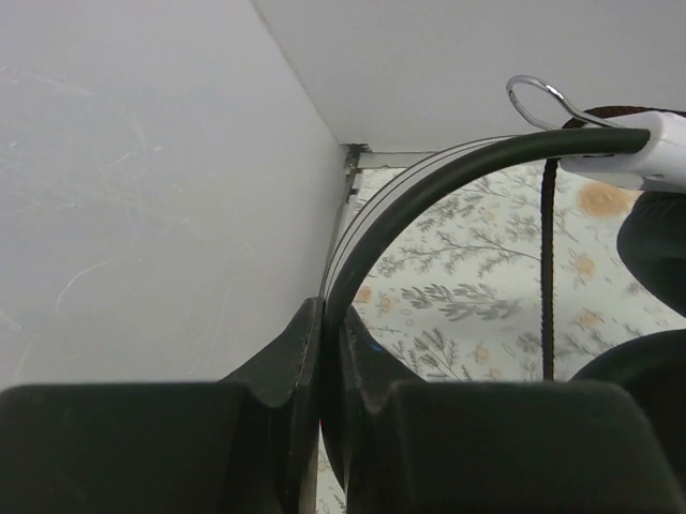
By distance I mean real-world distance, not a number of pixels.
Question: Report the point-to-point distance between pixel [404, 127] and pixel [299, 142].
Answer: 0.118 m

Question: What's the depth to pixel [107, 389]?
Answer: 0.034 m

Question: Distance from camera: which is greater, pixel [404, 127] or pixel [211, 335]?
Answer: Pixel [404, 127]

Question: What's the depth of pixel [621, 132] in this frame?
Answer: 0.113 m

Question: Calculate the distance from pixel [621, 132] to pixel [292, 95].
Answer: 0.352 m

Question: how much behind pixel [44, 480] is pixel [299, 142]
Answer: 0.405 m

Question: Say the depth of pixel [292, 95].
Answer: 0.418 m

